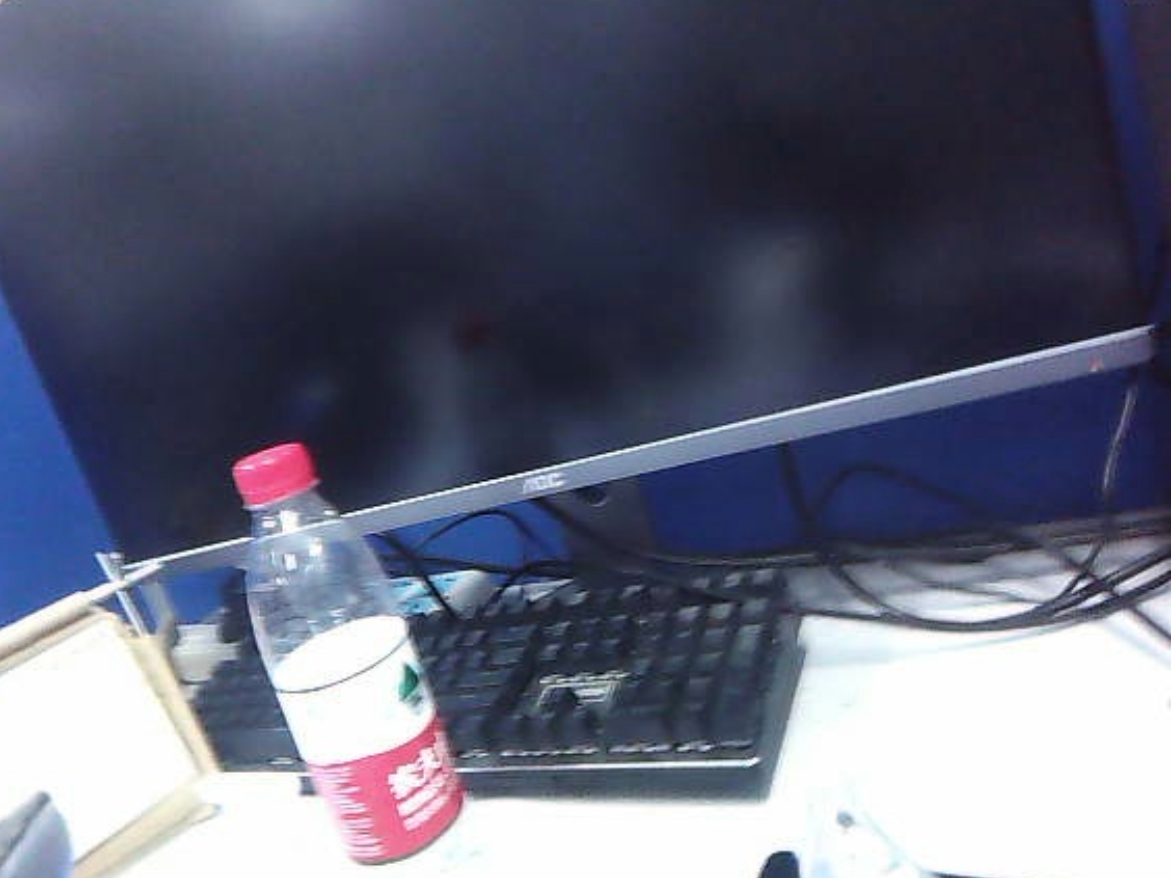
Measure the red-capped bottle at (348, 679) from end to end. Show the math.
Real size: about 19.0 cm
Opposite edges: (261, 453), (414, 850)
Size in pixels = sqrt((414 - 261)^2 + (850 - 453)^2) = 425 px
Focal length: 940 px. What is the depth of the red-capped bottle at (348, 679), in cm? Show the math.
Distance = focal length * real size / size in pixels = 940 * 19.0 / 425 = 42.0 cm
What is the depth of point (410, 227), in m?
0.52
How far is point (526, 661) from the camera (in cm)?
54.8
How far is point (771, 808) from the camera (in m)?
0.43
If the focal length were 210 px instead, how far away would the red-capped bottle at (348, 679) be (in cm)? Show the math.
Distance = focal length * real size / size in pixels = 210 * 19.0 / 425 = 9.4 cm
